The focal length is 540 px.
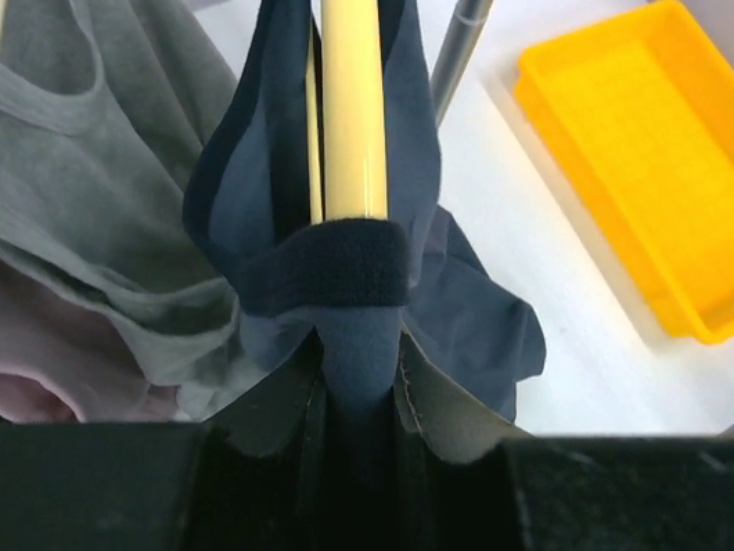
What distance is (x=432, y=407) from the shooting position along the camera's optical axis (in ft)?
0.282

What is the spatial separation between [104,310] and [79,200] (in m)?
0.054

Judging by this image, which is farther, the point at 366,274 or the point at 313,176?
the point at 313,176

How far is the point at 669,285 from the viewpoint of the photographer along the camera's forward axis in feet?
1.809

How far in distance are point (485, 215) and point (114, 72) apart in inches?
16.94

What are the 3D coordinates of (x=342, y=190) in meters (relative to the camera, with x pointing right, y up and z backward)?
(-0.004, 0.015, -0.097)

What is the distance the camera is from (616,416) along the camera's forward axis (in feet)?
1.859

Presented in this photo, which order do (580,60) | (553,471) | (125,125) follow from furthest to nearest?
(580,60), (125,125), (553,471)

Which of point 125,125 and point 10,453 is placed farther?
point 125,125

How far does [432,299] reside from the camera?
50.6 cm

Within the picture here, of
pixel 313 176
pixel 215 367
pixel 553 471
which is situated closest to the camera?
pixel 553 471

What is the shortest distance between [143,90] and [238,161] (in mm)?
208

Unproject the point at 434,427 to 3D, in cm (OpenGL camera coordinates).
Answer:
(0.9, -2.1, -7.7)

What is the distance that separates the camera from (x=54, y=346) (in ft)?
0.801

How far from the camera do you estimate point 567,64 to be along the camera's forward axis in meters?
0.673

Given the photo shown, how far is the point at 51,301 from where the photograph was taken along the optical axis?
266 millimetres

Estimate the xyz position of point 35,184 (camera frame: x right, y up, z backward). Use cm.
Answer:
(-11.9, 3.3, -18.9)

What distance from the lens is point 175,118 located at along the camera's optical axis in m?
0.344

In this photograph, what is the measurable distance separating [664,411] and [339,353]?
1.935ft

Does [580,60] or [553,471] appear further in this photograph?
[580,60]

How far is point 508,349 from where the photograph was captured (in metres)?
0.515

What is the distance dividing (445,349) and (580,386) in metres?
0.169

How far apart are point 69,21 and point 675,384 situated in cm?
62.7
